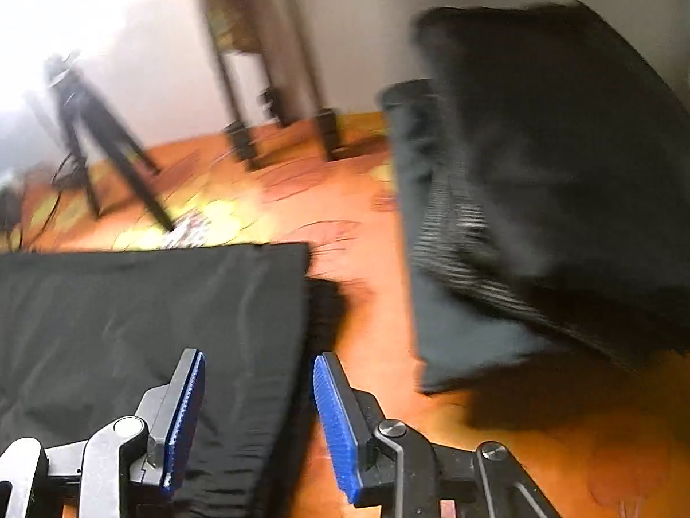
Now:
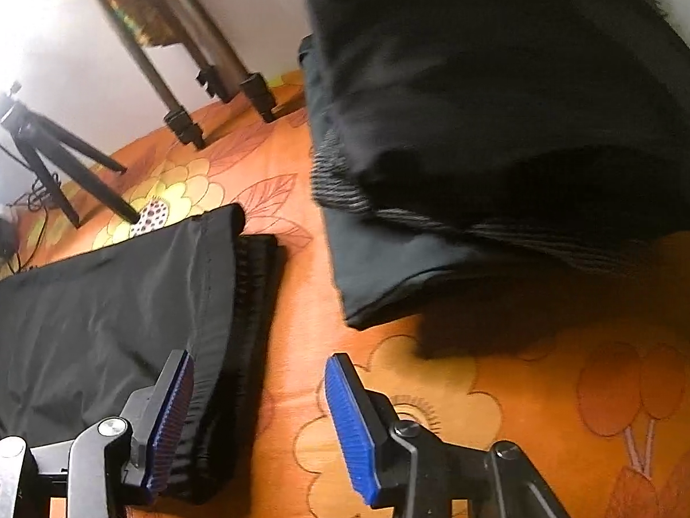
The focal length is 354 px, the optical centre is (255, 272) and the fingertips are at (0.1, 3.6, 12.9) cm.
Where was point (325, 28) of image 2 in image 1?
[457, 101]
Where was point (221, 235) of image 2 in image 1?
[290, 274]
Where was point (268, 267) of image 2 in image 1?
[330, 316]
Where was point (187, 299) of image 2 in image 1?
[239, 333]
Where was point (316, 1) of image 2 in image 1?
[443, 67]
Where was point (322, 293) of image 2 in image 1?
[381, 352]
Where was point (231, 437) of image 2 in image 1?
[277, 488]
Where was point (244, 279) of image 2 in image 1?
[308, 325]
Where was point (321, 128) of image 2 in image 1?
[413, 190]
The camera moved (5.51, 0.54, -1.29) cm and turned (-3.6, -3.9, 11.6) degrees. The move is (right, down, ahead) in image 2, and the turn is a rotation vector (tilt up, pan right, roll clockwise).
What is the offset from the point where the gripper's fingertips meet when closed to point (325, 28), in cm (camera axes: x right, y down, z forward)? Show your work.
In image 1: (457, 101)
Lens distortion: too large to triangulate
Depth by eye ≈ 13.9 cm
Right of the camera ≈ 3.4 cm
Down from the camera ≈ -11.8 cm
Offset = (right, down, depth) − fingertips = (3.4, -11.8, 13.9) − (0.1, 3.6, 12.9) = (3.3, -15.4, 1.0) cm
Between the fingers? no
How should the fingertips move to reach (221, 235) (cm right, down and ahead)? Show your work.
In image 1: (290, 274)
Lens distortion: small
Without the rotation = (290, 274) rotated by (3.6, 3.9, -11.6) degrees = (312, 242)
Parallax in x = 312 − 221 = 91 px
Pixels from centre = 312 − 255 = 57 px
Depth = (focal length × move right − pixels from centre × move ahead) ÷ parallax = (354 × 5.51 − 57 × (-1.29)) ÷ 91 = (1950.54 − (-73.53)) ÷ 91 = 2024.07 ÷ 91 = 22.2 cm
Right of the camera = (x − centre x) × depth ÷ focal length = (221 − 255) × 22.2 ÷ 354 = -2.1 cm
Down from the camera = (y − centre y) × depth ÷ focal length = (235 − 272) × 22.2 ÷ 354 = -2.3 cm
Offset = (right, down, depth) − fingertips = (-2.1, -2.3, 22.2) − (0.1, 3.6, 12.9) = (-2.2, -5.9, 9.3) cm
Between the fingers? no
